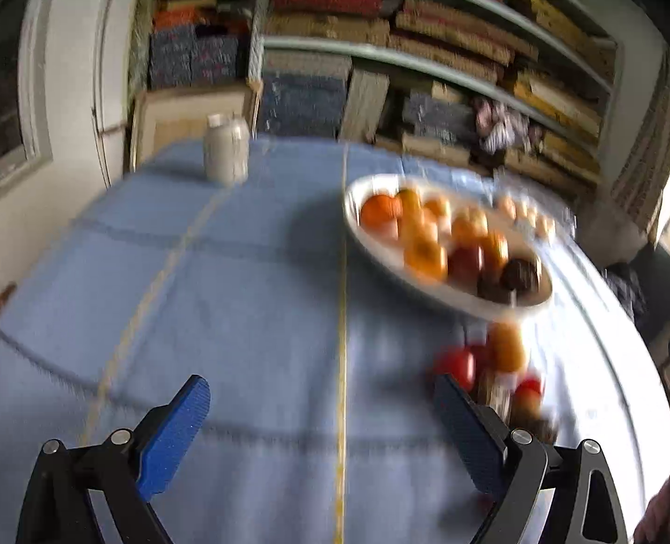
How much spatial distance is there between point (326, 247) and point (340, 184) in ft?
0.564

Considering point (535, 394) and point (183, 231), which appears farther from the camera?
point (183, 231)

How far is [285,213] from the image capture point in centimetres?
33.0

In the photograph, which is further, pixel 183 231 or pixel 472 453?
pixel 183 231

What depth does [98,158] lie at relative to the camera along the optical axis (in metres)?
0.932

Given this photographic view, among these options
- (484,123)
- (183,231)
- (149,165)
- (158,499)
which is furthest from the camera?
(484,123)

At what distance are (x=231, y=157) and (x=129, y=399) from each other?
315 millimetres

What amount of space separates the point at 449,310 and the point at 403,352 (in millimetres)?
50

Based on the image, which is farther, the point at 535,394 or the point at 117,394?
the point at 535,394

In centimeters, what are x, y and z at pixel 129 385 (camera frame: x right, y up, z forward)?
(-13.6, -7.2, 14.2)

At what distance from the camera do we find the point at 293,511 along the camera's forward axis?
0.362 feet

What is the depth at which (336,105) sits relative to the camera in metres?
1.167

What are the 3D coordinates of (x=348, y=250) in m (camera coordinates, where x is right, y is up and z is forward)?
(0.014, 0.022, 0.292)

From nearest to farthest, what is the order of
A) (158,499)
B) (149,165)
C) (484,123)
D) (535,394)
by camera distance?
(158,499), (535,394), (149,165), (484,123)

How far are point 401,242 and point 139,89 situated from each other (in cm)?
159.9

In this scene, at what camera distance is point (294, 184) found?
15.69 inches

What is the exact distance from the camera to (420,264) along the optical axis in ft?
0.778

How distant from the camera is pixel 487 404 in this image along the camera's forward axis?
6.04 inches

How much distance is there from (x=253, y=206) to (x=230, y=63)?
1233 millimetres

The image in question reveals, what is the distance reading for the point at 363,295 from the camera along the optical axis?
0.244 metres

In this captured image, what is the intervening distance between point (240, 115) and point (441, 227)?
3.634 feet

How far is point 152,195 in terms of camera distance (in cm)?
31.9

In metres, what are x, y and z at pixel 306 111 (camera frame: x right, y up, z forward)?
(-0.126, 0.751, 1.185)
